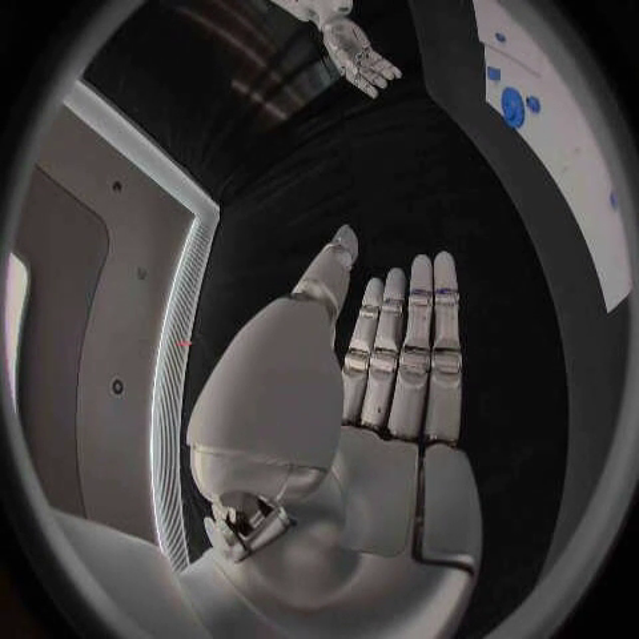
Q: Estimate the distance between the camera and the spot at pixel column 401, row 256.
A: ~557 millimeters.
Q: Estimate the distance between the camera and the spot at pixel column 296, row 156.
A: ~989 millimeters.
Q: Estimate the distance between the camera and the spot at pixel column 189, row 242.
A: ~1092 millimeters.
Q: Estimate the distance between the camera and the spot at pixel column 241, row 292.
A: ~879 millimeters.
Q: Estimate the distance between the camera and the spot at pixel column 353, row 309.
A: ~590 millimeters.
Q: Estimate the distance between the camera and the spot at pixel column 273, row 185.
A: ~1009 millimeters.
Q: Range to the spot at pixel column 205, row 301?
A: ~1057 millimeters.
Q: Estimate the real-world distance between the spot at pixel column 296, row 156 and the spot at pixel column 273, row 185.
A: ~220 millimeters.
